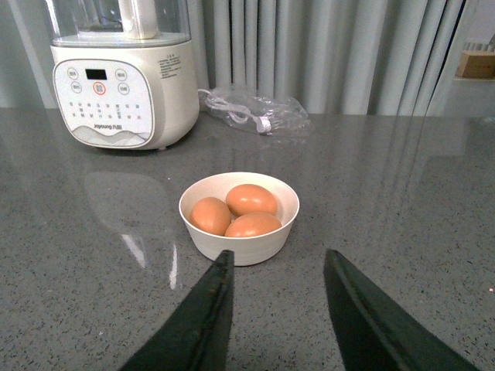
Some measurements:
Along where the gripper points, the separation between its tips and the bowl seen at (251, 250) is 135 mm.
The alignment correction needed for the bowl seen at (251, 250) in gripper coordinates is 5 mm left and 115 mm down.
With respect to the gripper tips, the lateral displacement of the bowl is 5 mm left.
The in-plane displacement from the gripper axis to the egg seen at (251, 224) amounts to 5 mm left and 99 mm down.
